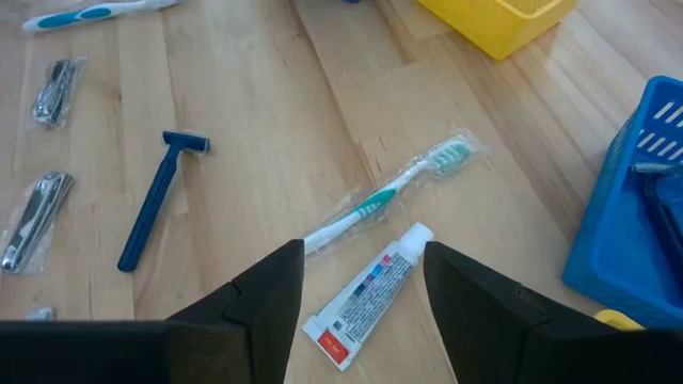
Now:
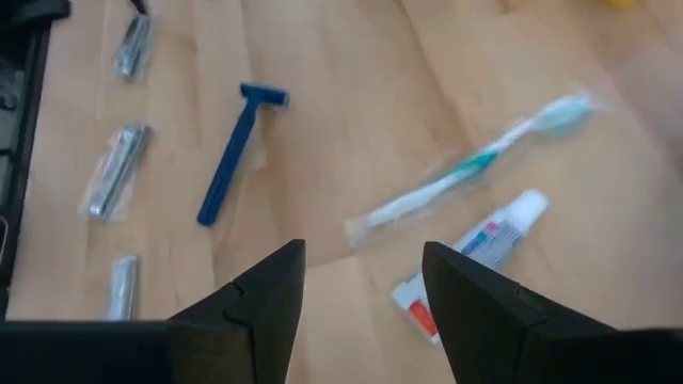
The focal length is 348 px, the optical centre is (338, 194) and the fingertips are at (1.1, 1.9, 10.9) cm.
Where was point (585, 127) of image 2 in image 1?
[467, 166]
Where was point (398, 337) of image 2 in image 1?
[310, 366]
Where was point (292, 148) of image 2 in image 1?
[213, 192]
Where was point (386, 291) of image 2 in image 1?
[299, 324]
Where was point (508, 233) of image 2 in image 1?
[400, 263]
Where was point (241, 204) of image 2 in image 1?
[163, 248]
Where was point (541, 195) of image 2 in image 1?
[427, 228]
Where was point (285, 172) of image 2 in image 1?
[206, 215]
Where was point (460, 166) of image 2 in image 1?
[364, 204]
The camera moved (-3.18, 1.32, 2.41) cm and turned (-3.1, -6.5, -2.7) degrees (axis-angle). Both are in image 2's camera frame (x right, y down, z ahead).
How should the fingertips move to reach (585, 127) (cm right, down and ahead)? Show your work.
In image 1: (467, 166)
Lens distortion: small
Corrected for the turn = (467, 166) rotated by (3.1, 6.5, 2.7) degrees = (517, 152)
Shift in x = 517 - 585 = -68 px
Pixels from centre = 517 - 338 = 179 px
Depth = (focal length · move right - pixels from centre · move ahead) / shift = (348 · (-3.18) - 179 · 2.41) / (-68) = (-1106.64 - 431.39) / (-68) = -1538.03 / (-68) = 22.6 cm
Right of the camera ≈ 16.2 cm
Down from the camera ≈ -4.4 cm
Offset = (right, down, depth) - fingertips = (16.2, -4.4, 22.6) - (1.1, 1.9, 10.9) = (15.1, -6.3, 11.7) cm
Would the fingertips close on that exact spot? no
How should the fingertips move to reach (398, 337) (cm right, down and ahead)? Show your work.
In image 1: (310, 366)
Lens distortion: small
Corrected for the turn = (310, 366) rotated by (3.1, 6.5, 2.7) degrees = (342, 342)
Shift in x = 342 - 398 = -56 px
Pixels from centre = 342 - 338 = 4 px
Depth = (focal length · move right - pixels from centre · move ahead) / shift = (348 · (-3.18) - 4 · 2.41) / (-56) = (-1106.64 - 9.64) / (-56) = -1116.28 / (-56) = 19.9 cm
Right of the camera = (x - centre x) · depth / focal length = (398 - 338) · 19.9 / 348 = 3.4 cm
Down from the camera = (y - centre y) · depth / focal length = (337 - 194) · 19.9 / 348 = 8.2 cm
Offset = (right, down, depth) - fingertips = (3.4, 8.2, 19.9) - (1.1, 1.9, 10.9) = (2.3, 6.3, 9.0) cm
Would the fingertips close on that exact spot? no
